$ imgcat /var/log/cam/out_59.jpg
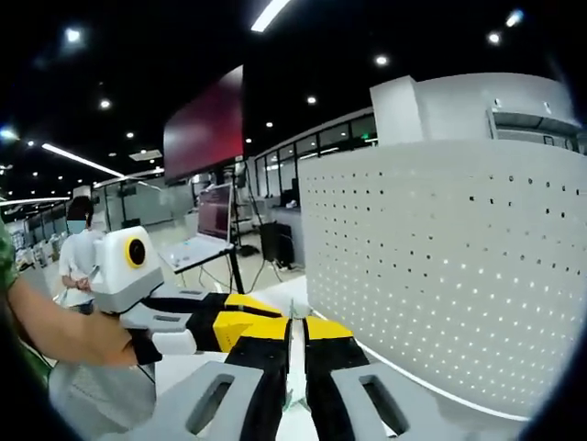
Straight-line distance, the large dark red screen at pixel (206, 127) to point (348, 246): 63.5 cm.
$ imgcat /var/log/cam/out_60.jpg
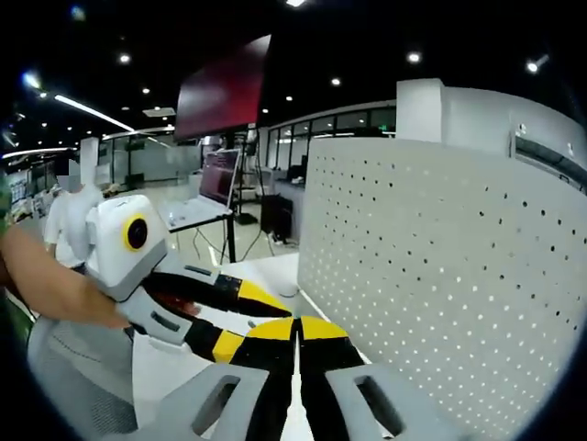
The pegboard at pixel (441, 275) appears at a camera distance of 17.7 cm.
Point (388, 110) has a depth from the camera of 290.5 cm.
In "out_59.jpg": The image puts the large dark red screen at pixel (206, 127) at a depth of 58.8 cm.
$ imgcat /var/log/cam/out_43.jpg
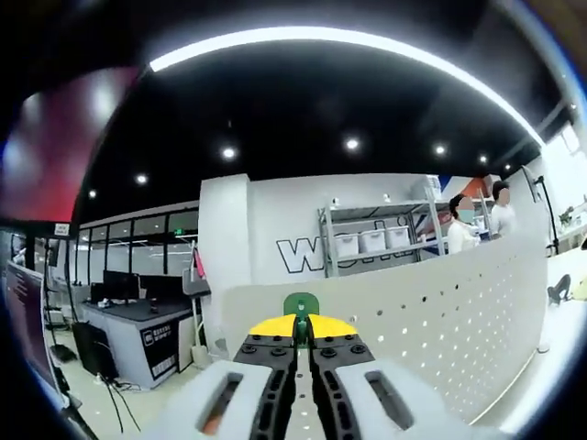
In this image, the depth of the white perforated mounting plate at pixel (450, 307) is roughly 14.7 cm.
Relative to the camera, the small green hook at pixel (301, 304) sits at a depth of 12.4 cm.
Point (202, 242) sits 230.9 cm from the camera.
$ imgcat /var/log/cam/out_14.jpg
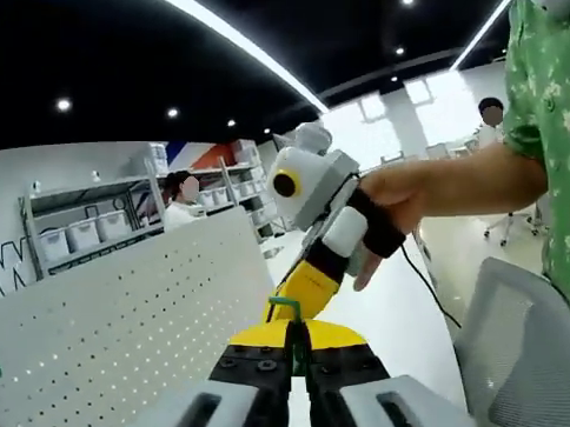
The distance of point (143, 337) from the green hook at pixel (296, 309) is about 31.3 cm.
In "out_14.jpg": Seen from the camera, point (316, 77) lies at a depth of 417.8 cm.
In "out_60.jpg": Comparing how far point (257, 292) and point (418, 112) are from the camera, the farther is point (418, 112).
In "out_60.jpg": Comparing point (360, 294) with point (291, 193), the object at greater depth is point (291, 193).
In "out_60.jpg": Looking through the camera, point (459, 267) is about 15.6 cm away.
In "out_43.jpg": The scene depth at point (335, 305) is 15.2 cm.
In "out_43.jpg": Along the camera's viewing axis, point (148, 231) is 307.3 cm out.
